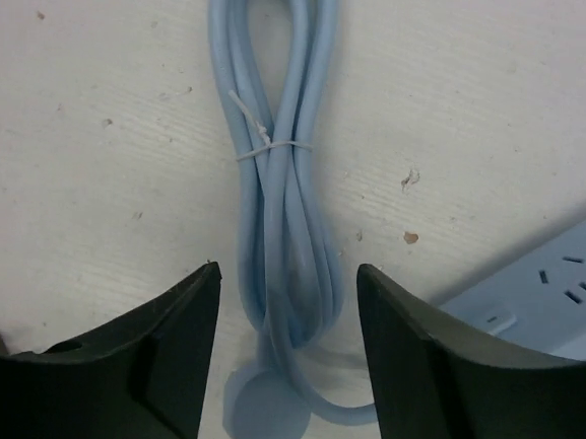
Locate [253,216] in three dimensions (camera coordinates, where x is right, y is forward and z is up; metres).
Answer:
(-0.017, 0.169, 0.001)

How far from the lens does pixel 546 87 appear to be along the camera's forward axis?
18.1 centimetres

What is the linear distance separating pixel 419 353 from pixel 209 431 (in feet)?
0.503

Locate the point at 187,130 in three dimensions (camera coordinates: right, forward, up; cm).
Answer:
(-4.8, 18.3, 4.1)

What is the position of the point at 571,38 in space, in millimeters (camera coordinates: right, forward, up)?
(126, 180, 82)

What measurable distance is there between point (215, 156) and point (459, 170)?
11.2 centimetres

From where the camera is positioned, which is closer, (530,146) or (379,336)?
(379,336)

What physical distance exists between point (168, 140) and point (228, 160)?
0.096 ft

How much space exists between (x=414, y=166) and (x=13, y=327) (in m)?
0.205

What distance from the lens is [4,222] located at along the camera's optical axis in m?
0.186

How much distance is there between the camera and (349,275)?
187mm

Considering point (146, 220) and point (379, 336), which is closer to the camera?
point (379, 336)

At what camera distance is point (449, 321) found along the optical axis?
0.091 metres

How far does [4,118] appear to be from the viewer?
0.602ft

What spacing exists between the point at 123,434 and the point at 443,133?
0.170m

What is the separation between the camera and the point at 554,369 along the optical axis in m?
0.043

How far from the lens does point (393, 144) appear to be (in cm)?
18.3

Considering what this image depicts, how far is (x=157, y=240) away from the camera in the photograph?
0.186 meters

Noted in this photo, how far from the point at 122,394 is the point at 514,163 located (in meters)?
0.184

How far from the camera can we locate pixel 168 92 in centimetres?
18.3

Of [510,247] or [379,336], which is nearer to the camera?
[379,336]
